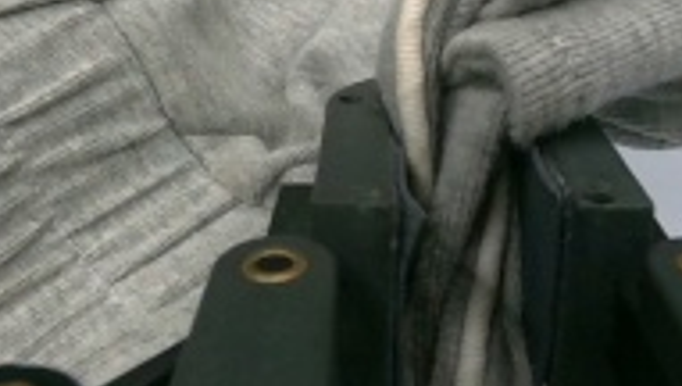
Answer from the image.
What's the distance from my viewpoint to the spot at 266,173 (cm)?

10.9 centimetres.

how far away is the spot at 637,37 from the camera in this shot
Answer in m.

0.072 metres.

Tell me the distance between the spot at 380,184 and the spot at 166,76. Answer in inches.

2.1 inches.

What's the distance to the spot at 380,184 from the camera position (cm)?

7.2 centimetres.

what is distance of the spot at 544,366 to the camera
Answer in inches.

3.1 inches.

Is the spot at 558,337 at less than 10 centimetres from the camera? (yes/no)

Yes.

